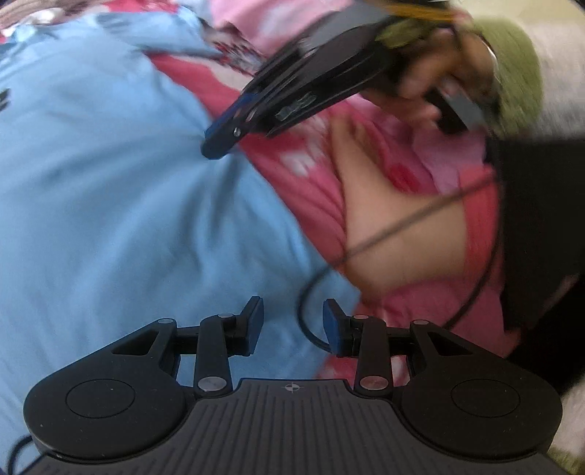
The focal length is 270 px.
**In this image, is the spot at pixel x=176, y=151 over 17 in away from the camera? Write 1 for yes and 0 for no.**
0

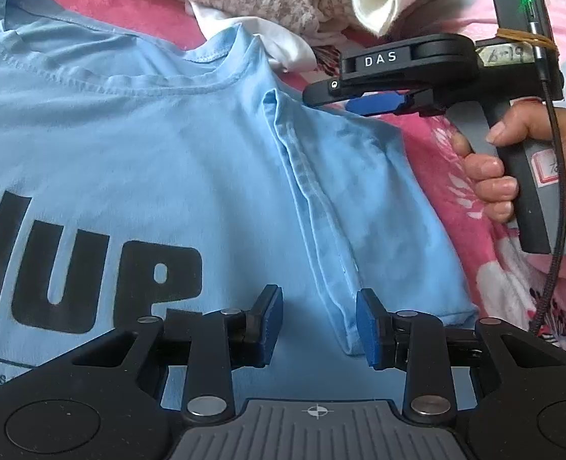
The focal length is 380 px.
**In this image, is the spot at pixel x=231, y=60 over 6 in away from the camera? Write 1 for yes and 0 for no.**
1

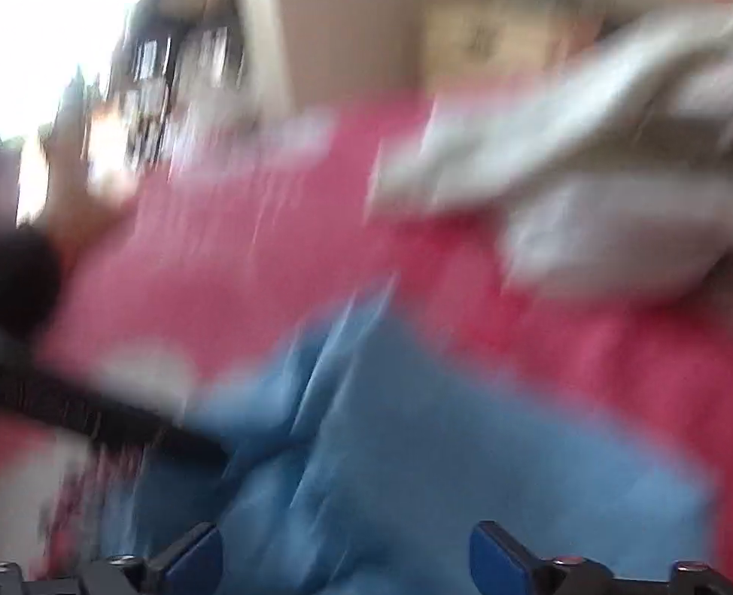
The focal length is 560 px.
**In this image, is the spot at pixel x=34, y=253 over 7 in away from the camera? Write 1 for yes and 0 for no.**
1

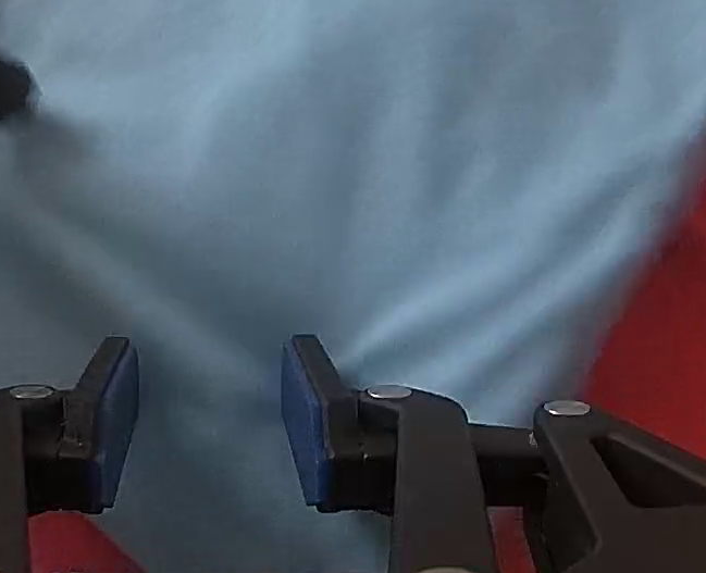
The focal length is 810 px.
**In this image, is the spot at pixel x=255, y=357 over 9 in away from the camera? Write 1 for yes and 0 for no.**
0

